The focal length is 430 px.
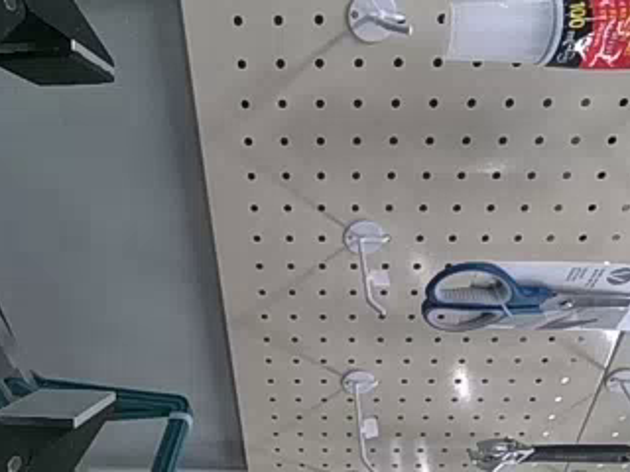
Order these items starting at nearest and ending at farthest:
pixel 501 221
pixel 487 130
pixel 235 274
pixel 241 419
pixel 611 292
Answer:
pixel 611 292 → pixel 487 130 → pixel 501 221 → pixel 235 274 → pixel 241 419

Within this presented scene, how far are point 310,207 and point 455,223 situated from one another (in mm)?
127

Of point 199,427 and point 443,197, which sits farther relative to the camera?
point 199,427

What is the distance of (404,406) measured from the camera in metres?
0.47

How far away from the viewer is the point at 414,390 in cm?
46.1

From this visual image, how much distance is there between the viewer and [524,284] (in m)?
0.29

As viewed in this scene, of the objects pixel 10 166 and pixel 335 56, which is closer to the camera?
pixel 335 56

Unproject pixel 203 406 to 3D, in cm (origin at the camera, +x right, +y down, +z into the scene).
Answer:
(-13.7, 21.1, 52.6)

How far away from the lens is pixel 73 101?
1.184 ft

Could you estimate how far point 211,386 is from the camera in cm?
51.0

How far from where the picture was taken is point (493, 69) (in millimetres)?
313

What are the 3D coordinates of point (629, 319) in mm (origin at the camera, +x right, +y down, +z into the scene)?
(236, 63, 314)

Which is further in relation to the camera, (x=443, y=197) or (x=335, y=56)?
(x=443, y=197)

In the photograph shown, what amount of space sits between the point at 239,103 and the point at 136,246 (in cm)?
18.8

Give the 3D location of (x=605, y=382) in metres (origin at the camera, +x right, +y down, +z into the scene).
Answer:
(0.313, 0.158, 0.449)

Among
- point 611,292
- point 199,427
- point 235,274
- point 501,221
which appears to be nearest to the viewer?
point 611,292

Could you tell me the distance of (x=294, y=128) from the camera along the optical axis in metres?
0.34

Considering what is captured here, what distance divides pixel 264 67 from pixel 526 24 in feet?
0.58

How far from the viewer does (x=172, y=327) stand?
1.541ft

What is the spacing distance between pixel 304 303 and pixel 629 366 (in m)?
0.35

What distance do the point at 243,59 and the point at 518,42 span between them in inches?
7.39

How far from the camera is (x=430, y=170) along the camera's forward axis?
0.35m

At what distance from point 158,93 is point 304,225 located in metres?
0.16
